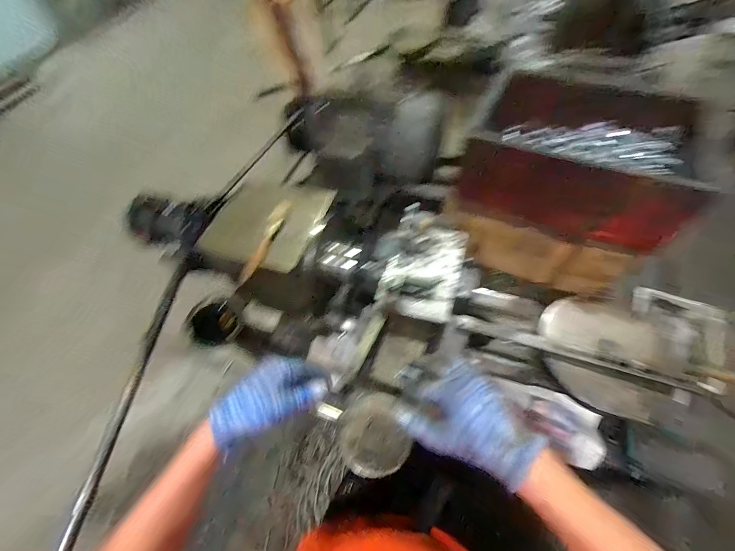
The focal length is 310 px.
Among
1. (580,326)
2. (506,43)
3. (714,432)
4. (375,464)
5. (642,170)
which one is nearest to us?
(375,464)

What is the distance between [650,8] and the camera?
2.888 feet

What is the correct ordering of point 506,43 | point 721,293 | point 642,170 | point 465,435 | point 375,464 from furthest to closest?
1. point 721,293
2. point 506,43
3. point 642,170
4. point 375,464
5. point 465,435

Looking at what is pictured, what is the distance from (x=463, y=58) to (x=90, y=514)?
163.7cm

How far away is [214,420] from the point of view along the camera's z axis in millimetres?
341

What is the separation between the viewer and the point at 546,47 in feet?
3.417

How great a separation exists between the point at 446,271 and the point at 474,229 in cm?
15.6

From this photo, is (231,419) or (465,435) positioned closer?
(465,435)

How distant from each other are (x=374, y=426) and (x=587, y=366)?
1.080ft

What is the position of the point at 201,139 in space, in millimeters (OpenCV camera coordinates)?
(-508, -417, 946)

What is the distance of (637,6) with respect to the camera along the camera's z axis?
0.896 metres

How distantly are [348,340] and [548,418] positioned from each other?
38.7 centimetres

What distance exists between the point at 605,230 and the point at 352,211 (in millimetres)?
503

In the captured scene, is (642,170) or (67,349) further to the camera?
(67,349)

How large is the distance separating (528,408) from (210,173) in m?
1.133

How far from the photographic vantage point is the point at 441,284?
514 mm

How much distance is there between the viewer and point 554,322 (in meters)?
0.491

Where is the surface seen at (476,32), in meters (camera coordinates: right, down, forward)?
(0.383, -0.858, 1.094)

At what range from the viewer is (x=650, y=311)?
621mm

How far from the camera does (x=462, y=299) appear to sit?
583 millimetres

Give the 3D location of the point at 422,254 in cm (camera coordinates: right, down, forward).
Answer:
(9.8, -3.7, 55.5)

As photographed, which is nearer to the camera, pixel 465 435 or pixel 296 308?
pixel 465 435

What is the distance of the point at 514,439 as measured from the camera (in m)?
0.285
